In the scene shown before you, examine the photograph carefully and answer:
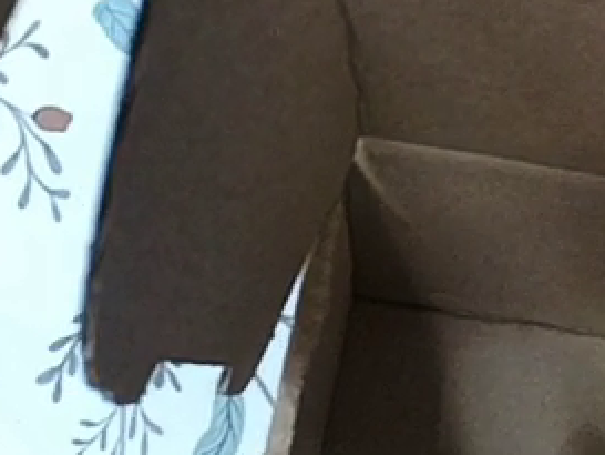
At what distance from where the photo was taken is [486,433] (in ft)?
0.547

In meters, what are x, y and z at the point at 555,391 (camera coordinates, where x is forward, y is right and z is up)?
(0.169, 0.059, -0.039)

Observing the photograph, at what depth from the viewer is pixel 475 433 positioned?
0.167m

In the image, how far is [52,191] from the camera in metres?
0.188

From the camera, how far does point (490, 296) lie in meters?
0.163

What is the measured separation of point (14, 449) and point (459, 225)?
11.7 cm

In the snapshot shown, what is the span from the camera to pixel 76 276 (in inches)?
7.16

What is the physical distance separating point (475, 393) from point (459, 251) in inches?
1.67

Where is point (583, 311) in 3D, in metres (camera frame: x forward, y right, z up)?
(0.161, 0.063, -0.020)

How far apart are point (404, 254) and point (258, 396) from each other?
0.051 m

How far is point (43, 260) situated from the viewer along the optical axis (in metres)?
0.183

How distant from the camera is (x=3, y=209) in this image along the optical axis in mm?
186

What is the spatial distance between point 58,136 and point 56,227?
0.99 inches

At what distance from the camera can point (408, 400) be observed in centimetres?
16.9

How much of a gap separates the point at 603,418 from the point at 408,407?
47mm

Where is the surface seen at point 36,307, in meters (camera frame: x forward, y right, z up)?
(0.179, -0.066, -0.020)

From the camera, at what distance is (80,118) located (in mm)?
194

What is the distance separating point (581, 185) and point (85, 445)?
0.409ft
